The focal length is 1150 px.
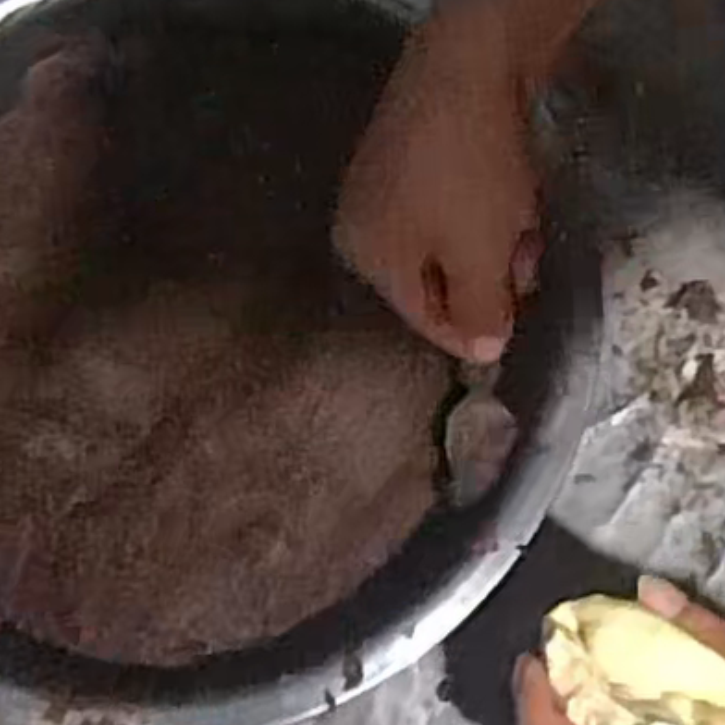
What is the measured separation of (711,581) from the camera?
0.556m

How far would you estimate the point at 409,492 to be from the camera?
50.1 cm

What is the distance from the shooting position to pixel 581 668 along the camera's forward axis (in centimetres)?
37.0

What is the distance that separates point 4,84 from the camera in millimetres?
543

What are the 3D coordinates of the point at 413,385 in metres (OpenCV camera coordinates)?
(0.023, 0.010, 0.512)

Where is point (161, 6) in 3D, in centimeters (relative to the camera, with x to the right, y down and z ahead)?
(-9.8, -17.4, 55.4)

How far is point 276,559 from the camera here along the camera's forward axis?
1.641ft

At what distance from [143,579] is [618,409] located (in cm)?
24.5

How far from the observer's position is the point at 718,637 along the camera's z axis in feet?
1.225

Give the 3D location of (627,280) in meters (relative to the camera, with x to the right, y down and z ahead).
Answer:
(0.139, -0.044, 0.598)

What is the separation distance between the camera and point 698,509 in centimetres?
56.3

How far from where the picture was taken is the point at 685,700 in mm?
362

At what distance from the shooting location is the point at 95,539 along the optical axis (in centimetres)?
50.9

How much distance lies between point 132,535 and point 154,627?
41mm

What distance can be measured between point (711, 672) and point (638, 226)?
0.293 m

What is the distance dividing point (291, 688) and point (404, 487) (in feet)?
0.339
